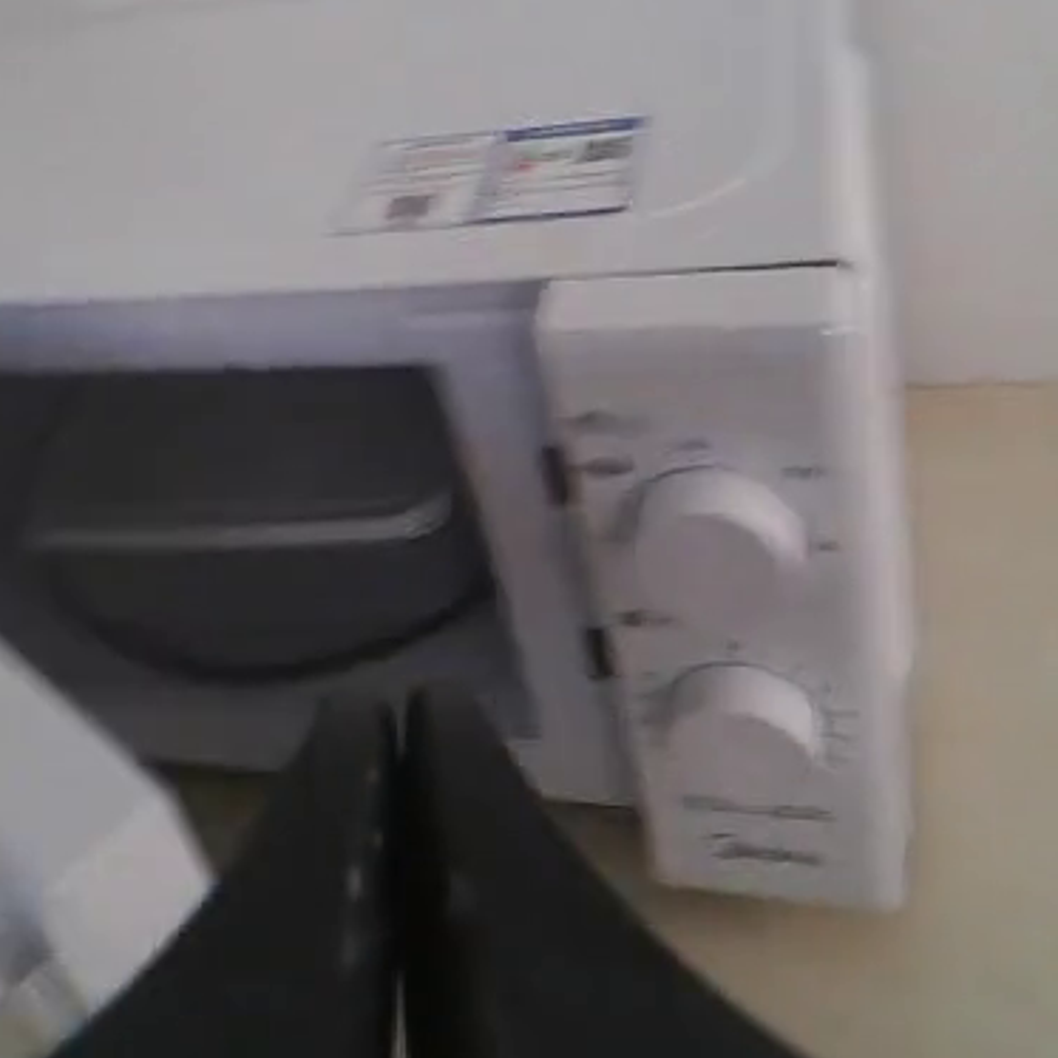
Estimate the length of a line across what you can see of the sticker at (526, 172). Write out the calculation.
Actual span ≈ 8.9 cm
Endpoints: (358, 188), (634, 163)
Apparent span = √((634 − 358)² + (188 − 163)²) = 277 px
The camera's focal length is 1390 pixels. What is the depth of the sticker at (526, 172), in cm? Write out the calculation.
Distance = focal length × actual span ÷ apparent span = 1390 × 8.9 ÷ 277 = 44.7 cm
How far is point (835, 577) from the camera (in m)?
0.386
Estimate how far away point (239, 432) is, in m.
0.606
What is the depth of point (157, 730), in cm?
58.6
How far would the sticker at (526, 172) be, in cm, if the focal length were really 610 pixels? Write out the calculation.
Distance = focal length × actual span ÷ apparent span = 610 × 8.9 ÷ 277 = 19.6 cm
